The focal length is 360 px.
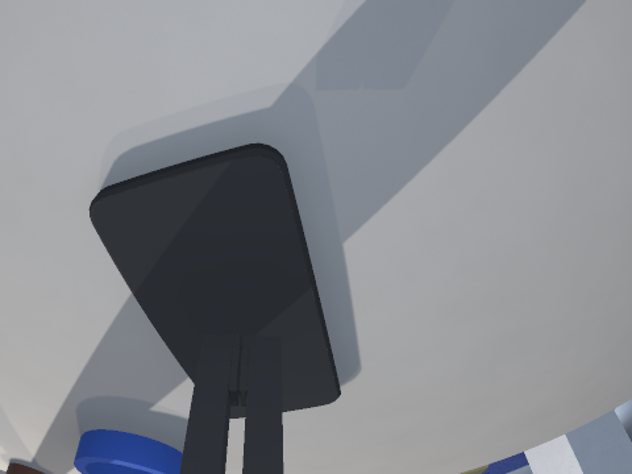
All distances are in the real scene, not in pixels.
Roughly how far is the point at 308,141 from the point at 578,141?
119 mm

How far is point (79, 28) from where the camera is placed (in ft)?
0.263

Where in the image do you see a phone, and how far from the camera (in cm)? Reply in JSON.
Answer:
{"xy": [223, 262], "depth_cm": 12.5}

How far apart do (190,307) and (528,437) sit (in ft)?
1.359

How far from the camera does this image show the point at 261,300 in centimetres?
13.7

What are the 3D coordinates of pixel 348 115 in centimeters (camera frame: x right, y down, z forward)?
(1.1, -3.9, 11.0)

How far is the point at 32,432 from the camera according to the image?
0.692 feet

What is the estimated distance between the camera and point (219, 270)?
0.416 ft

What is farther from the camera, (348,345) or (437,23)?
(348,345)

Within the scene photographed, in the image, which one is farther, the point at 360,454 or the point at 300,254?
the point at 360,454

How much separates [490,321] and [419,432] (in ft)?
0.419

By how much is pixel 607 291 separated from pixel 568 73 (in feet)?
0.539

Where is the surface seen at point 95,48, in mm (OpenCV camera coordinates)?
(-66, -59, 85)

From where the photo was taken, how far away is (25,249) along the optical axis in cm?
11.8

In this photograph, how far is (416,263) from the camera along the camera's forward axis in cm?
14.8

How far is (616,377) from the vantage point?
0.966 feet

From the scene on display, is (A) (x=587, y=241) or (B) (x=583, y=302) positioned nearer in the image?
(A) (x=587, y=241)

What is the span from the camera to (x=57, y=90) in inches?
3.50
